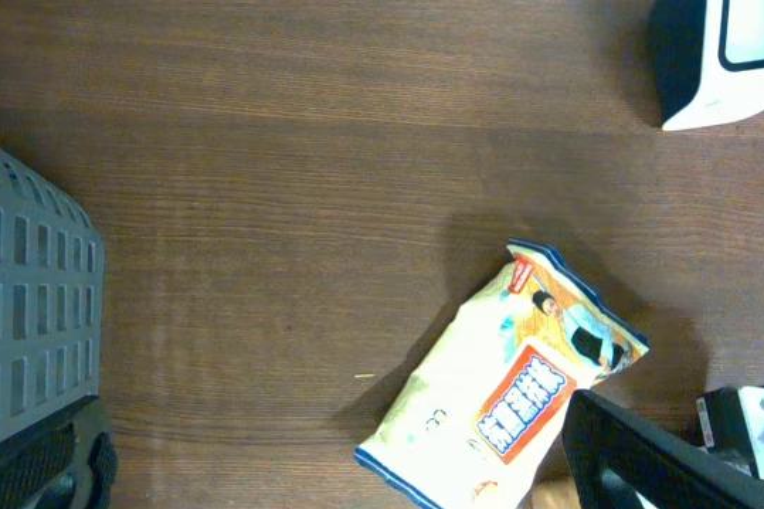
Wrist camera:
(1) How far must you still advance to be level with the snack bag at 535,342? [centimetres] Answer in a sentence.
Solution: Ignoring sideways offset, the snack bag at 535,342 is ahead of the fingertips along the approach axis by 20.9 centimetres.
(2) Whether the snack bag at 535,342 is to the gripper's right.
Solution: Yes
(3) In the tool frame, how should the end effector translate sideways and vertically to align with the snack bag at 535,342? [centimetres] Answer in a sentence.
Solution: The in-plane displacement from the gripper axis to the snack bag at 535,342 amounts to 14.5 centimetres right and 13.6 centimetres down.
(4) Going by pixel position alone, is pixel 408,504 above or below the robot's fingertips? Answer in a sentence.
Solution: Pixel 408,504 appears below the robot's fingertips in the 2D image.
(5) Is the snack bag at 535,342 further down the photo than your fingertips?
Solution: No.
